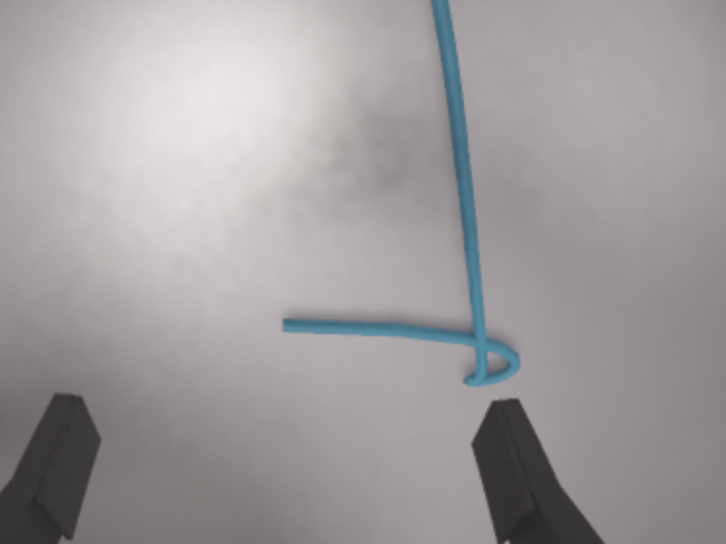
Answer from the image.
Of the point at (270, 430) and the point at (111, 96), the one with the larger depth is the point at (270, 430).
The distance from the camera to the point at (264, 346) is 18.2 centimetres.
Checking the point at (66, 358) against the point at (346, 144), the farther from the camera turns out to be the point at (66, 358).
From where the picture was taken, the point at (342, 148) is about 14.3 centimetres away.
